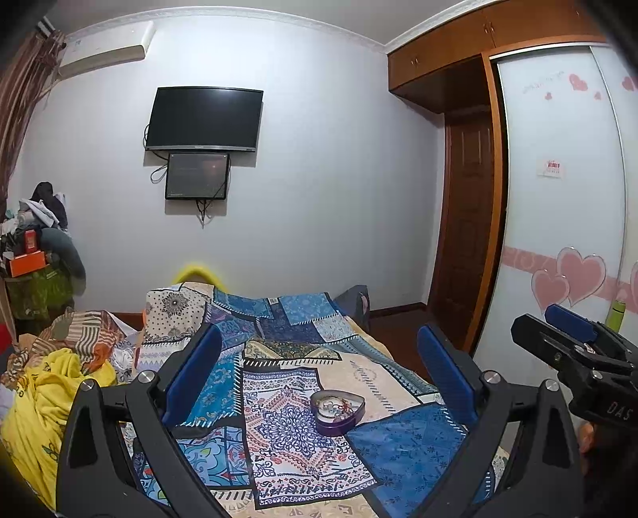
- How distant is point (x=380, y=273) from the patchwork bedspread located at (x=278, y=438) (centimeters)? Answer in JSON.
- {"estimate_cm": 186.8}
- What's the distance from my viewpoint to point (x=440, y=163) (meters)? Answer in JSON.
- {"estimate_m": 2.077}
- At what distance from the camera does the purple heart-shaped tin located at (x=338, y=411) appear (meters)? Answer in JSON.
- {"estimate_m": 0.375}
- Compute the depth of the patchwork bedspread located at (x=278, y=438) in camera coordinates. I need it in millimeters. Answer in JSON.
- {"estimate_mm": 315}
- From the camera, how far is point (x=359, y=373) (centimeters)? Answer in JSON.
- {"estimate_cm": 51.7}
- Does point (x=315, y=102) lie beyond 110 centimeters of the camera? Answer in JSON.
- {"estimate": true}
